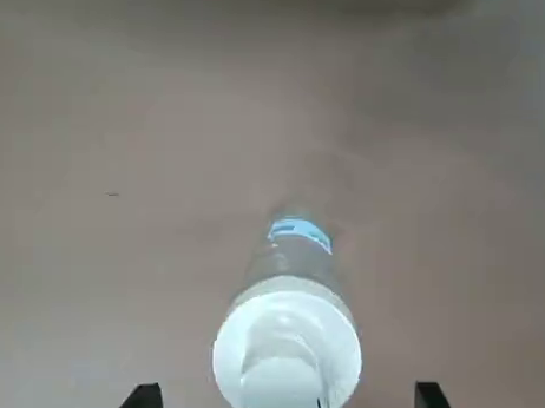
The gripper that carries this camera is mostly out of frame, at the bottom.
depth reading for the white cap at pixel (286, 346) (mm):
150
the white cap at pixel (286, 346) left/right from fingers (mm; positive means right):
-2
